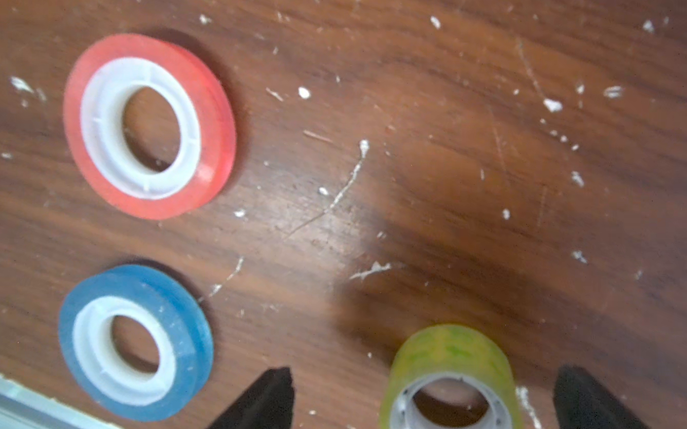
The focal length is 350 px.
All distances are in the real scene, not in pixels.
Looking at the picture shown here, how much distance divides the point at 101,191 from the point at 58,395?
0.303 feet

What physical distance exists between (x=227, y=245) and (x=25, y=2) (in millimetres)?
101

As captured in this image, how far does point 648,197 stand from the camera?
0.086 meters

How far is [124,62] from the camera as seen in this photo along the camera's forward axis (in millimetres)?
119

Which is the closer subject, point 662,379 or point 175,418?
point 662,379

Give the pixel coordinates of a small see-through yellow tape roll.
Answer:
[450, 411]

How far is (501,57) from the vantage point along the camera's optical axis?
9.1 cm

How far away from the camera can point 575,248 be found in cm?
9.5

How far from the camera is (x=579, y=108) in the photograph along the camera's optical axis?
3.43 inches

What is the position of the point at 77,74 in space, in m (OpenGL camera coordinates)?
(-0.081, 0.042, -0.124)

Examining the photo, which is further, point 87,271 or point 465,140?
point 87,271

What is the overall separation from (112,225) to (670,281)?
19.0cm

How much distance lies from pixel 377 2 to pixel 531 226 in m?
0.079

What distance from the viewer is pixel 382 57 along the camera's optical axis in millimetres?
102

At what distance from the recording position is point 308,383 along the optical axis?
0.134 m

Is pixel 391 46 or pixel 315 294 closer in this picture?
pixel 391 46

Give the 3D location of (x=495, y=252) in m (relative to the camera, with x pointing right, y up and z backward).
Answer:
(0.048, -0.011, -0.103)

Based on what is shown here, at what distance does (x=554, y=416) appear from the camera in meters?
0.108
